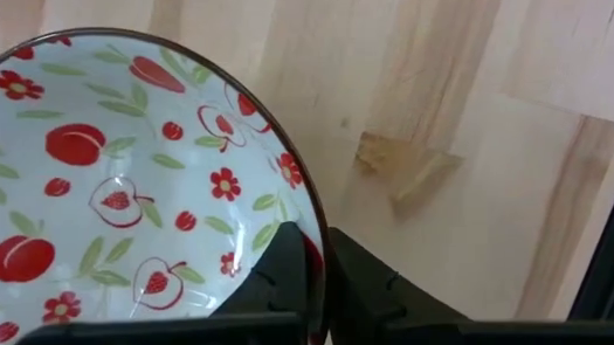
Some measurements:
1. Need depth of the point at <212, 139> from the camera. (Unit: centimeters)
12.2cm
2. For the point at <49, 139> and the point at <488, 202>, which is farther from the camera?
The point at <488, 202>
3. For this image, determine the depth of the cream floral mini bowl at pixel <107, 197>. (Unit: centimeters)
13.0cm
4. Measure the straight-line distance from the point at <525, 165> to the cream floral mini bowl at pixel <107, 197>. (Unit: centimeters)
15.6cm
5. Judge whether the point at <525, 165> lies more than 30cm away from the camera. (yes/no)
No
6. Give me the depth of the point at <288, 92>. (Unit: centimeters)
14.5cm
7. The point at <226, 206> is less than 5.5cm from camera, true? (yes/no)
No
